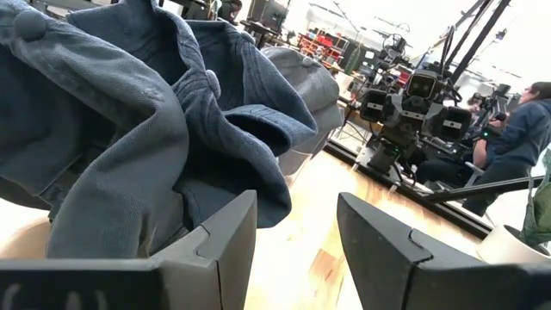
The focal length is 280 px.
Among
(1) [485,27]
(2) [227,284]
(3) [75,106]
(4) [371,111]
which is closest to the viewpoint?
(2) [227,284]

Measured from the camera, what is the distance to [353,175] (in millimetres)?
691

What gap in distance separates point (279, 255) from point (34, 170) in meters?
0.255

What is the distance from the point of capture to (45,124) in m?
0.155

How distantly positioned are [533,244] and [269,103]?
63.7cm

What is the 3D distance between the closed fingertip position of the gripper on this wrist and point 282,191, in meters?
0.059

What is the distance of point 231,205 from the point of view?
0.090 meters

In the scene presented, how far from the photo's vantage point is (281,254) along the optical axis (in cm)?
34.0

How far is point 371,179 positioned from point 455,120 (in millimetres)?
250

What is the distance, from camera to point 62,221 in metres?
0.114

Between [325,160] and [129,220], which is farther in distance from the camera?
[325,160]

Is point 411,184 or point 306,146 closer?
point 306,146

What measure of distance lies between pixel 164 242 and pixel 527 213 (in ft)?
2.285

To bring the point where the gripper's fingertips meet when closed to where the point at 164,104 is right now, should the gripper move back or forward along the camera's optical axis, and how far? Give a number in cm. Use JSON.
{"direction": "forward", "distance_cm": 2.2}

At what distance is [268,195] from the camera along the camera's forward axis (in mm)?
172

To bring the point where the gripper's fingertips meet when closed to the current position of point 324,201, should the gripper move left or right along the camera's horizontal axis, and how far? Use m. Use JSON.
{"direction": "right", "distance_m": 0.075}

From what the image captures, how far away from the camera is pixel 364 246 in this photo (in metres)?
0.082

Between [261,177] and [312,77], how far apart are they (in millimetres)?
345

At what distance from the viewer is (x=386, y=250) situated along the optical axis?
0.229 ft

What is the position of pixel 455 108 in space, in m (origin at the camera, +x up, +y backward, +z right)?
(0.090, -0.515, 0.331)

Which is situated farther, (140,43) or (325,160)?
(325,160)

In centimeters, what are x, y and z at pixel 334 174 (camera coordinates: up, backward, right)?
(-3.9, -64.7, 13.2)

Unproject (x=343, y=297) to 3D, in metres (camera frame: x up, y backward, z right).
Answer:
(-0.162, -0.320, 0.076)

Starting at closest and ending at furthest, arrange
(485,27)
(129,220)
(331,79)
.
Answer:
(129,220)
(331,79)
(485,27)

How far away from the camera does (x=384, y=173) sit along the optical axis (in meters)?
0.724

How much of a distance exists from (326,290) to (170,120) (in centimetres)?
27.5

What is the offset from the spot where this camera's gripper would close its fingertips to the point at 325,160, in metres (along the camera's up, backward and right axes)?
(0.011, -0.595, 0.112)
